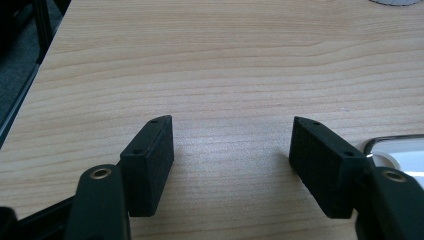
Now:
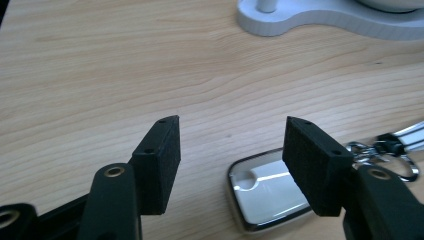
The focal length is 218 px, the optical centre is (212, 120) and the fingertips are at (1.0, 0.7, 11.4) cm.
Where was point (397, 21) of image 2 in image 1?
out of view
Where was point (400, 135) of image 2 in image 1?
out of view
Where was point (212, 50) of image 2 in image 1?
[320, 12]
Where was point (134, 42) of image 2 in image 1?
out of view
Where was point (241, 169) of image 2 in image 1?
[375, 152]
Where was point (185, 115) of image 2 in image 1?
[289, 77]
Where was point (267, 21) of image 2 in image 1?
out of view
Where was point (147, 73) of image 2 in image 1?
[243, 25]
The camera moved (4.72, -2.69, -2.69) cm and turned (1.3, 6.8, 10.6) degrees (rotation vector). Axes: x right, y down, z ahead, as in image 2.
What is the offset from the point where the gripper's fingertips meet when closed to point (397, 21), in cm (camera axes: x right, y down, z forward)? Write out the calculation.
Same point in image 1: out of view, so can't triangulate
Depth: about 21.0 cm
Right of the camera: about 18.0 cm
Down from the camera: about -9.6 cm
Offset = (right, down, depth) - fingertips = (18.0, -9.6, 21.0) - (1.0, 0.7, 11.4) = (17.0, -10.3, 9.6) cm
Between the fingers? no
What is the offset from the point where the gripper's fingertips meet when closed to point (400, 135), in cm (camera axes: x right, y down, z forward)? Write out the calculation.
Same point in image 1: out of view, so can't triangulate
Depth: about 15.1 cm
Right of the camera: about 13.2 cm
Down from the camera: about 1.1 cm
Offset = (right, down, depth) - fingertips = (13.2, 1.1, 15.1) - (1.0, 0.7, 11.4) = (12.2, 0.4, 3.7) cm
Between the fingers? no
